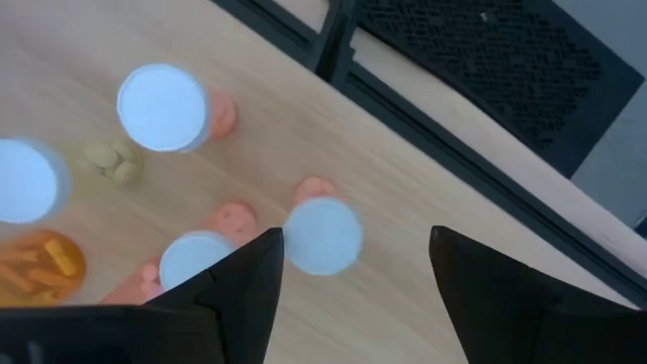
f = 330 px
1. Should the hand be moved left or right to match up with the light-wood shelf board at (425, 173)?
right
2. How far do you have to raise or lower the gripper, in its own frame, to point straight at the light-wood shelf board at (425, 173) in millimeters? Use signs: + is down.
-2
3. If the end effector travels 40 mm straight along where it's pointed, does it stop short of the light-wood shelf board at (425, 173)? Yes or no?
Yes
